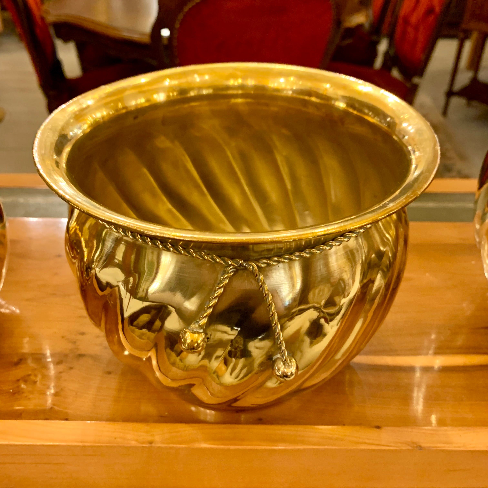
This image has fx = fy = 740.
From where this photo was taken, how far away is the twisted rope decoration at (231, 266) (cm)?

51.2 cm

